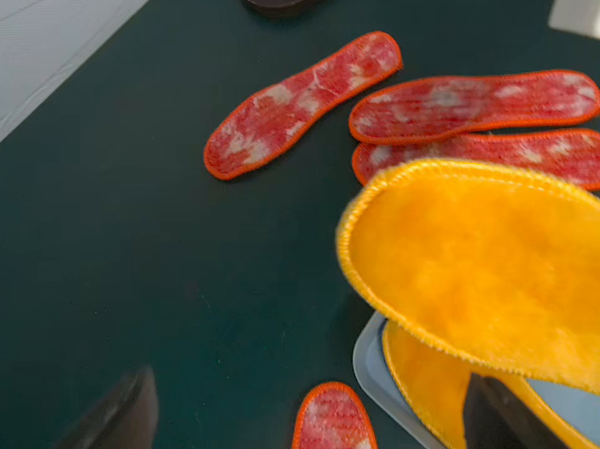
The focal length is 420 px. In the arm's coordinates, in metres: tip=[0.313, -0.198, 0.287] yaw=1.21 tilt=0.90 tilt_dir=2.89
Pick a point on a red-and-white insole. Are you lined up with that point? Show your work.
Red-and-white insole: at (574, 155)
Where the gripper would land if it went straight down: (355, 377)
Gap right in the picture: about 0.210 m
Gap up in the picture: about 0.173 m
Picture right, in the arm's axes = (cos(yaw), sin(yaw)) = (cos(1.21), sin(1.21)) = (0.353, 0.936)
Picture up, in the arm's axes = (-sin(yaw), cos(yaw)) = (-0.936, 0.353)
Move = gap right * picture right + gap up * picture up = 0.210 * (0.353, 0.936) + 0.173 * (-0.936, 0.353) = (-0.088, 0.258) m
Goal = tip + move = (0.313, -0.198) + (-0.088, 0.258) = (0.225, 0.060) m
Length of the move = sqrt((-0.088)^2 + 0.258^2) = 0.273 m
Lined up (within 0.02 m)? 0.273 >= 0.02, so no
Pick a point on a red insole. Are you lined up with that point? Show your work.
Red insole: at (278, 114)
Where the gripper would land if it went straight down: (355, 377)
Gap right in the picture: about -0.070 m
Gap up in the picture: about 0.237 m
Picture right, in the arm's axes = (cos(yaw), sin(yaw)) = (cos(1.21), sin(1.21)) = (0.353, 0.936)
Picture up, in the arm's axes = (-sin(yaw), cos(yaw)) = (-0.936, 0.353)
Move = gap right * picture right + gap up * picture up = -0.070 * (0.353, 0.936) + 0.237 * (-0.936, 0.353) = (-0.247, 0.018) m
Goal = tip + move = (0.313, -0.198) + (-0.247, 0.018) = (0.066, -0.180) m
Length of the move = sqrt((-0.247)^2 + 0.018^2) = 0.248 m
Lined up (within 0.02 m)? 0.248 >= 0.02, so no
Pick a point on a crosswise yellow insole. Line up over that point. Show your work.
Crosswise yellow insole: at (509, 268)
Where the gripper would land if it went straight down: (355, 377)
Gap right in the picture: about 0.076 m
Gap up in the picture: about 0.044 m
Picture right, in the arm's axes = (cos(yaw), sin(yaw)) = (cos(1.21), sin(1.21)) = (0.353, 0.936)
Picture up, in the arm's axes = (-sin(yaw), cos(yaw)) = (-0.936, 0.353)
Move = gap right * picture right + gap up * picture up = 0.076 * (0.353, 0.936) + 0.044 * (-0.936, 0.353) = (-0.014, 0.087) m
Goal = tip + move = (0.313, -0.198) + (-0.014, 0.087) = (0.299, -0.111) m
Length of the move = sqrt((-0.014)^2 + 0.087^2) = 0.088 m
Already lined up (within 0.02 m)? 0.088 >= 0.02, so no
